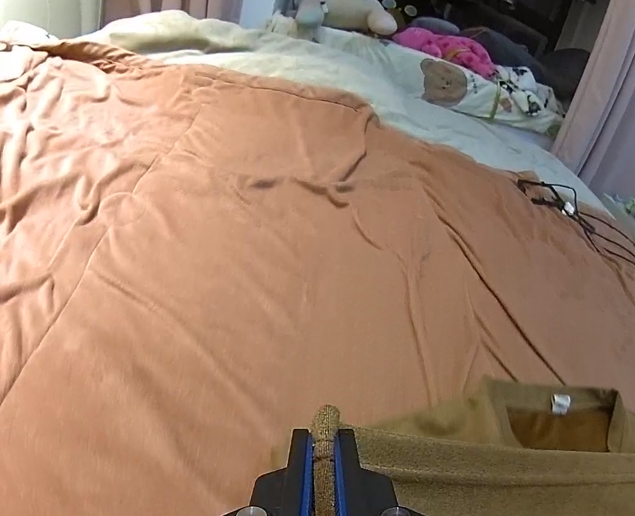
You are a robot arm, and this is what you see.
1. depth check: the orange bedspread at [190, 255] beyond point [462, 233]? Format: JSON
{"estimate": false}
